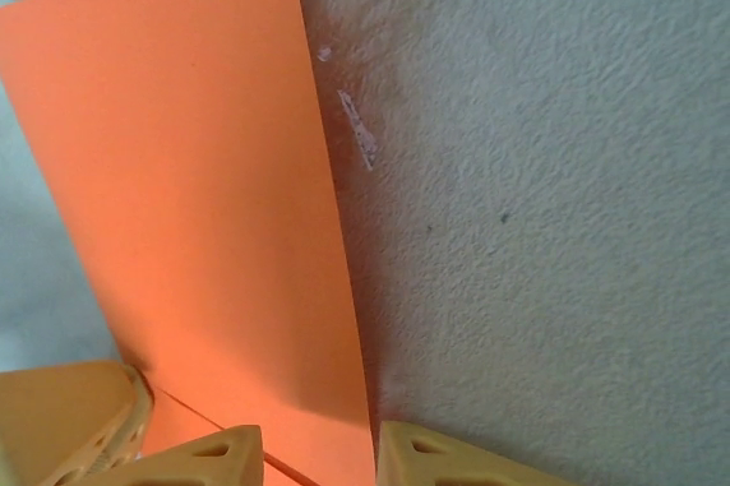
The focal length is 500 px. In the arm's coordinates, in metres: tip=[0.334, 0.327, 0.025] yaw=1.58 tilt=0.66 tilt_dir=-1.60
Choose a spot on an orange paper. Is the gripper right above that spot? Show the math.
Orange paper: at (158, 79)
Spot straight below the gripper: (351, 418)
Offset right in the picture ≈ -0.042 m
Offset up in the picture ≈ 0.061 m
Picture right, in the arm's axes = (cos(yaw), sin(yaw)) = (cos(1.58), sin(1.58)) = (-0.009, 1.000)
Picture up, in the arm's axes = (-sin(yaw), cos(yaw)) = (-1.000, -0.009)
Move = offset right · picture right + offset up · picture up = -0.042 · (-0.009, 1.000) + 0.061 · (-1.000, -0.009) = (-0.061, -0.043) m
Target = tip + move = (0.334, 0.327) + (-0.061, -0.043) = (0.273, 0.284) m
Distance to move = √((-0.061)² + (-0.043)²) = 0.075 m
Lined up (within 0.02 m)? 0.075 ≥ 0.02, so no
